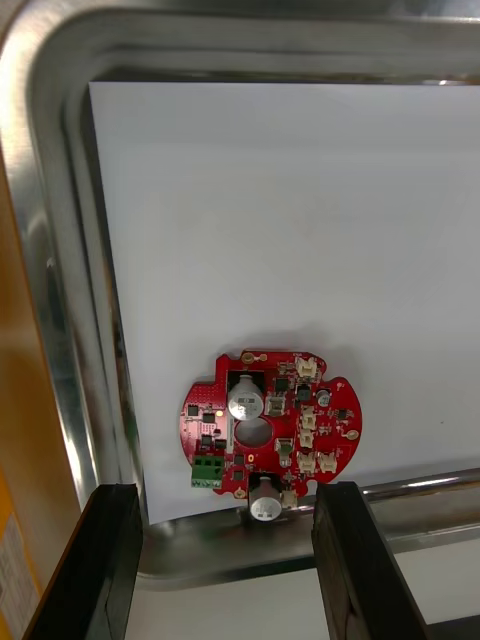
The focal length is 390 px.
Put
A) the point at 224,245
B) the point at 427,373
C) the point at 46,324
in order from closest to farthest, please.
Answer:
the point at 46,324 → the point at 224,245 → the point at 427,373

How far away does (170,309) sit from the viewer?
0.174 m

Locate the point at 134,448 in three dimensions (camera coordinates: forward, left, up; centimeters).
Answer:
(19.5, 4.8, -6.9)

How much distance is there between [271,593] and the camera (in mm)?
265

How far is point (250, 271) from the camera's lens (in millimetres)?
173

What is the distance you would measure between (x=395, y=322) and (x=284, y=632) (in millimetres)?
253

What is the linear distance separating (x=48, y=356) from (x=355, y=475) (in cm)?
18.4

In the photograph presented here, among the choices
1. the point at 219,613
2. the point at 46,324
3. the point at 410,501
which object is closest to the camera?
the point at 46,324

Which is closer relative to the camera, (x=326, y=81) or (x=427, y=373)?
(x=326, y=81)

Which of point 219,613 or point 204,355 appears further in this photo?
point 219,613

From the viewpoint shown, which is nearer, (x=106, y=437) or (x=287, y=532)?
(x=106, y=437)

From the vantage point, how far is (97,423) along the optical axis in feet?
0.544

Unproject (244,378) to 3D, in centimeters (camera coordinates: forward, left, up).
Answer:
(18.0, -0.6, -3.1)

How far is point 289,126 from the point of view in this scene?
0.505ft

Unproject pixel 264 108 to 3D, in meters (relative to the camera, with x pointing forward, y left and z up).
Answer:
(0.150, -0.013, 0.077)

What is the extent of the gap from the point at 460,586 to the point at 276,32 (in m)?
0.387

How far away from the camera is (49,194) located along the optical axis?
0.419 feet

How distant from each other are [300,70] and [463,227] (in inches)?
4.08

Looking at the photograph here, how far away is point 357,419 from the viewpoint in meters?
0.196

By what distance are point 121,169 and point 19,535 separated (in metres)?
0.196

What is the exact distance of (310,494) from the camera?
226 mm

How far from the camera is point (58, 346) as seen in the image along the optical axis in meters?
0.147

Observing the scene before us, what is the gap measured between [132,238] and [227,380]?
0.253 feet
